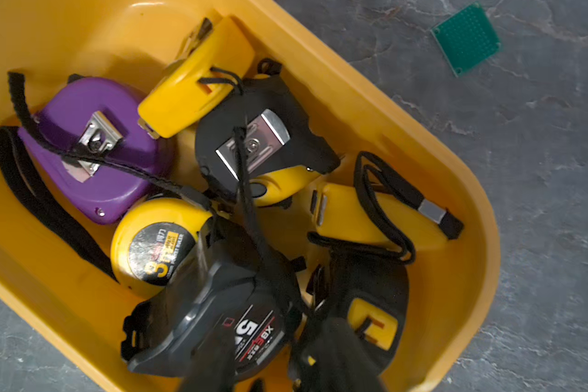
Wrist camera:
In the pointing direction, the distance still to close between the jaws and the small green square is 5.2 inches.
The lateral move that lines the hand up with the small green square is 4.2 inches right.
